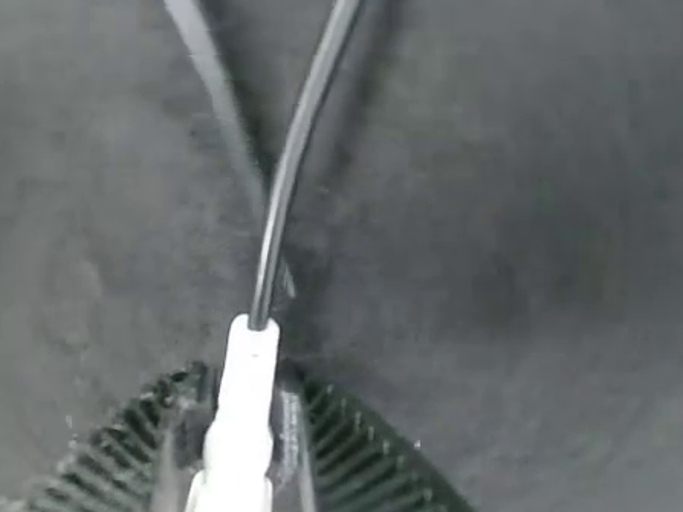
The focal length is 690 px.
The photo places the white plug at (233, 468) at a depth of 4.6 in.
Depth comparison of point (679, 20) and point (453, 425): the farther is point (453, 425).
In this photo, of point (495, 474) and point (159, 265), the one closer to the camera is point (159, 265).
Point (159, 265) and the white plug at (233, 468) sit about 1.5 in from each other.
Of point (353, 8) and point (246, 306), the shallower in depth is point (353, 8).
